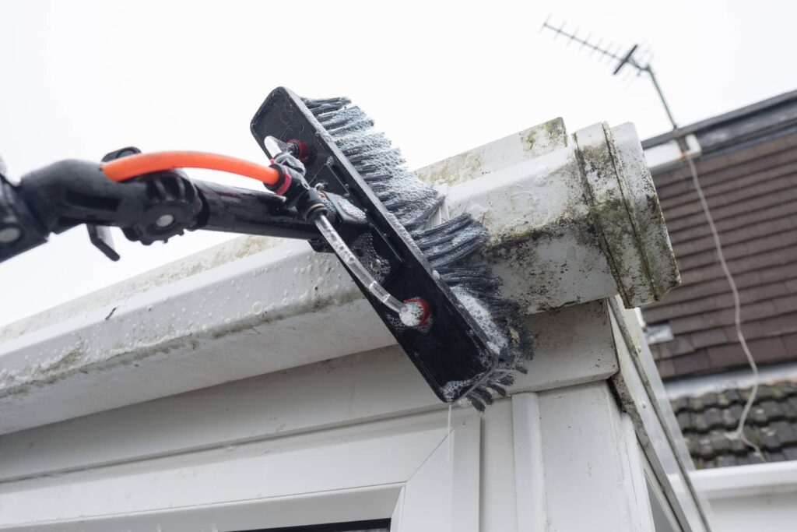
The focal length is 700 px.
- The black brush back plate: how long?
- 25 cm
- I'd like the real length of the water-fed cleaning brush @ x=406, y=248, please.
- 28 cm
